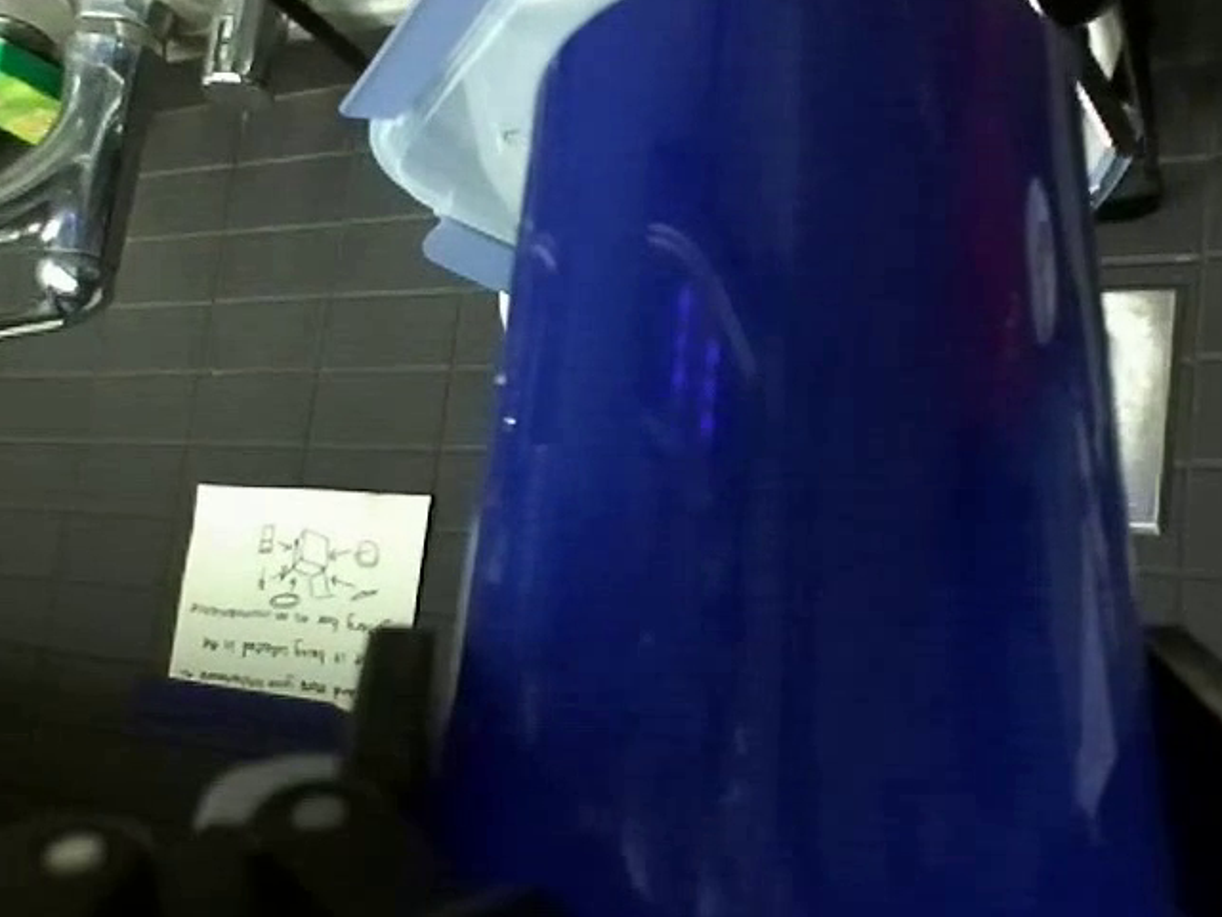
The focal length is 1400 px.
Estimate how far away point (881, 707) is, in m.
0.12
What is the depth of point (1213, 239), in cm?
60.8
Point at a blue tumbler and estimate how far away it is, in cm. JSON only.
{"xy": [800, 742], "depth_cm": 11.7}
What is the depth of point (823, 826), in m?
0.11
